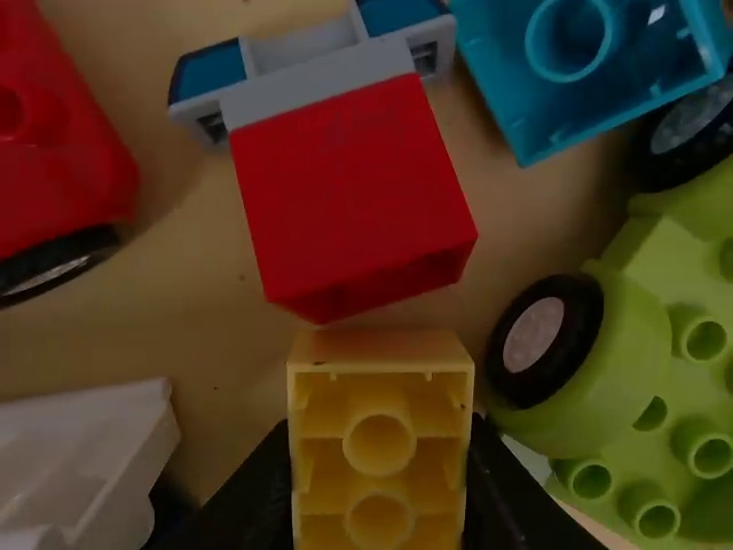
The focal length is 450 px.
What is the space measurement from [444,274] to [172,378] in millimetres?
68

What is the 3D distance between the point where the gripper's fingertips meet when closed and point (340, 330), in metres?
0.025

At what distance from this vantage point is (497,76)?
8.4 cm

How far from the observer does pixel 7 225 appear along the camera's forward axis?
0.239ft

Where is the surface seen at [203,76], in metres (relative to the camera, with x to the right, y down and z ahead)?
(-0.030, -0.036, 0.078)

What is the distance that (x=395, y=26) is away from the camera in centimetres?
7.4

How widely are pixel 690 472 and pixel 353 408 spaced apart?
70 millimetres

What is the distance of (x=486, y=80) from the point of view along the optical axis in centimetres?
8.5

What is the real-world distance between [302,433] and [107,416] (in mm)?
51

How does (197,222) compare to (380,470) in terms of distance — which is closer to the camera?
(380,470)

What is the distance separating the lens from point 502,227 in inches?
3.92

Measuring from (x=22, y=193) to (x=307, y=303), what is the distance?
0.166 feet

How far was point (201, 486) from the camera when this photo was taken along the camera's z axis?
11.0 cm

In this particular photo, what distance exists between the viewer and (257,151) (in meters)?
0.071

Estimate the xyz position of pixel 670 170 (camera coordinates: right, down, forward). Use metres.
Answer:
(0.055, -0.020, 0.082)

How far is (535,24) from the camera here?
0.074 m

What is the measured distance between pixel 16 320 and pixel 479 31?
117mm

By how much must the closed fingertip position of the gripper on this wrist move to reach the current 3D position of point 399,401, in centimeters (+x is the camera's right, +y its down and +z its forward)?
(0.3, -1.4, -1.9)

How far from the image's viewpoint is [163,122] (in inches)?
3.70

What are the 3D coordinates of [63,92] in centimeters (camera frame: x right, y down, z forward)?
(-5.5, -3.3, 7.8)

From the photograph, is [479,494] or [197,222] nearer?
[479,494]

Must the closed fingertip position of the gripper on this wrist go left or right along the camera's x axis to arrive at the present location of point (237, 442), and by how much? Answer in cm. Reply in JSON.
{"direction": "left", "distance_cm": 3.4}

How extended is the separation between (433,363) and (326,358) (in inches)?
0.74
